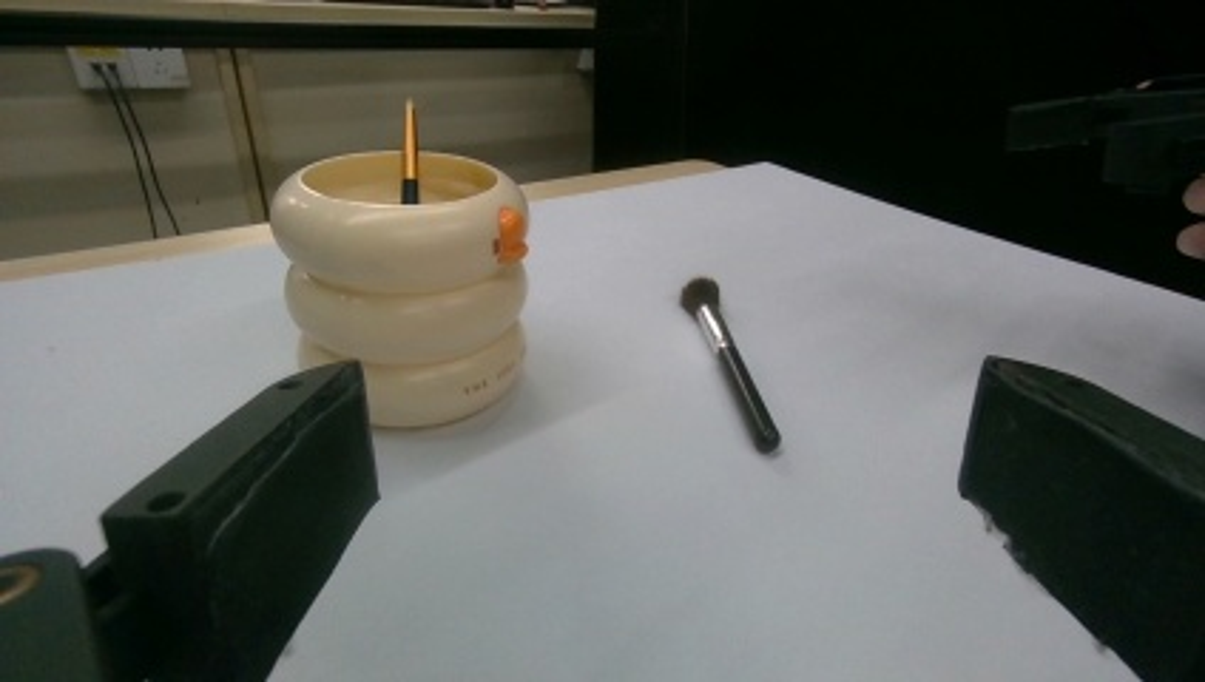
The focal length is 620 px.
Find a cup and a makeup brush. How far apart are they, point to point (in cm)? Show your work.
Cup: at (402, 285), depth: about 22.9 cm
Makeup brush: at (731, 367), depth: about 31.5 cm
Gap across the image: about 14.4 cm
Depth gap = 31.5 - 22.9 = 8.6 cm
Distance = sqrt(gap across the image^2 + depth gap^2) = sqrt(14.4^2 + 8.6^2) = 16.8 cm
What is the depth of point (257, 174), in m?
1.383
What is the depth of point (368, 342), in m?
0.240
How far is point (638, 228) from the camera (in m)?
0.505
